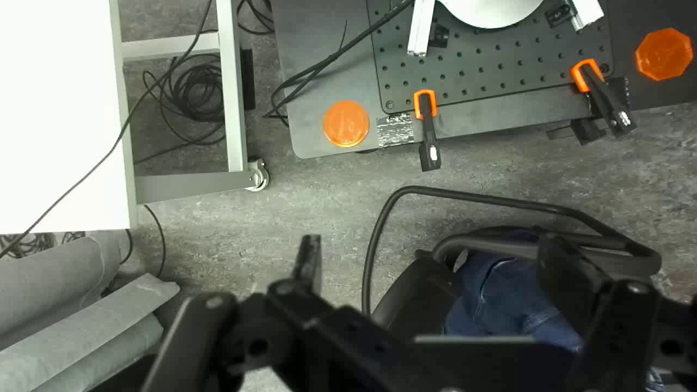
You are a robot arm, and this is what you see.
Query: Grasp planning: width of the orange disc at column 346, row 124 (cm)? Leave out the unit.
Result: 7.1
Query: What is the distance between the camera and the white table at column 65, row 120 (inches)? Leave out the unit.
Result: 25.1
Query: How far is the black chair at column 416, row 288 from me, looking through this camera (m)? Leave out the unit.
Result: 0.447
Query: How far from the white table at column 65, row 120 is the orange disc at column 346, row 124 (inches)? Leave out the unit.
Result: 17.7
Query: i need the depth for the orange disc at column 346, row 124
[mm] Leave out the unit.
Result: 609
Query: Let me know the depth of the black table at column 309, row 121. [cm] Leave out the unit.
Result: 62.8
